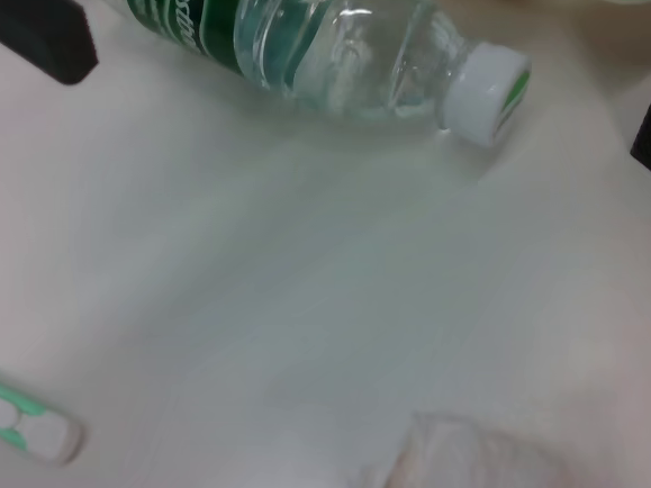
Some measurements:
depth separation the spot at pixel x=109, y=480 to the spot at pixel x=109, y=165 (m):
0.048
the spot at pixel x=378, y=204 depth from viewpoint (m):
0.259
3D dist the spot at pixel x=109, y=165 to the spot at pixel x=404, y=264 (m):
0.132
